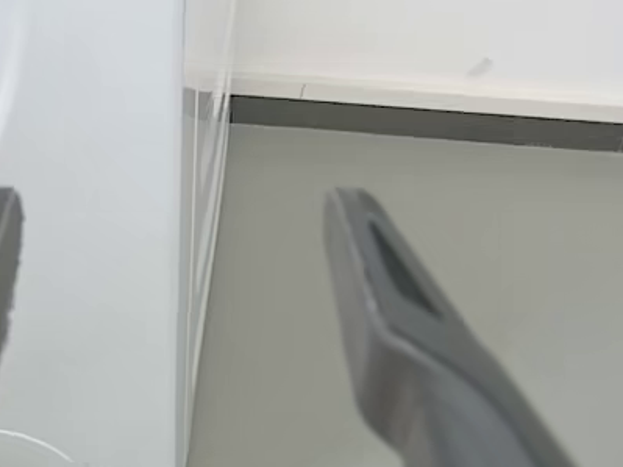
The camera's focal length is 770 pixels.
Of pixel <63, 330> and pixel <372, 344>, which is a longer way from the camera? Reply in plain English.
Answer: The farther one is pixel <63, 330>.
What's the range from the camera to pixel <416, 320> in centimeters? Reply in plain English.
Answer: 9.3 cm from the camera.
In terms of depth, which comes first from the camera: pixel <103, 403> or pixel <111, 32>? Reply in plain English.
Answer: Closer: pixel <111, 32>
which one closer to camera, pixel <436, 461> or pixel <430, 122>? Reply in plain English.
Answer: Pretty sure it's pixel <436, 461>.
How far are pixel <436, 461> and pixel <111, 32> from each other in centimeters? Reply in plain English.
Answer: It's about 25.6 cm.
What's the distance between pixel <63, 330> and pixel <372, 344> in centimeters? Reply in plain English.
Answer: Around 35.5 cm, point to point.
